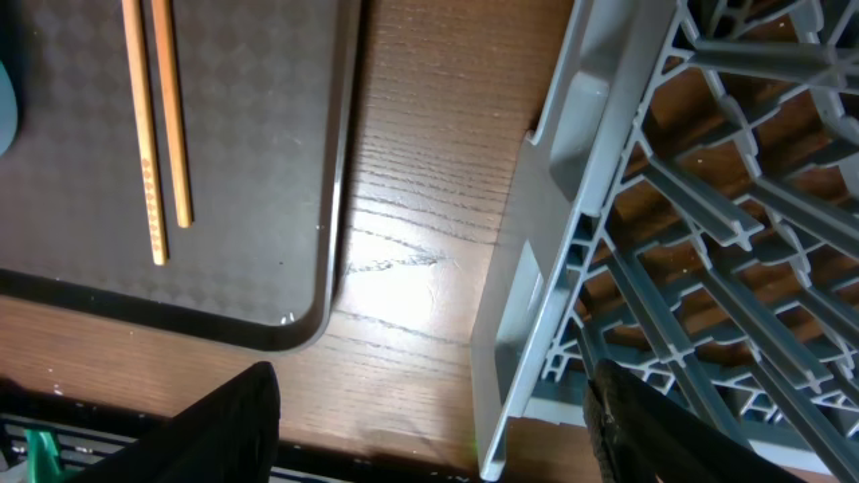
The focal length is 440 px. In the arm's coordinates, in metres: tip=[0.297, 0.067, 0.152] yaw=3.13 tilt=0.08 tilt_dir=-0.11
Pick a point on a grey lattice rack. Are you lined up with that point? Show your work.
Grey lattice rack: at (776, 400)
Going straight down, the gripper lands at: (451, 181)
Gap right in the image ~ 0.182 m
Gap up in the image ~ -0.107 m
Image right, in the arm's axes = (cos(yaw), sin(yaw)) = (cos(3.13), sin(3.13)) = (-1.000, 0.012)
Image up, in the arm's axes = (-sin(yaw), cos(yaw)) = (-0.012, -1.000)
Move = gap right * image right + gap up * image up = 0.182 * (-1.000, 0.012) + (-0.107) * (-0.012, -1.000) = (-0.181, 0.109) m
Goal = tip + move = (0.297, 0.067) + (-0.181, 0.109) = (0.116, 0.176) m
Distance to move = sqrt((-0.181)**2 + 0.109**2) = 0.211 m
Lined up (within 0.02 m)? 0.211 >= 0.02, so no
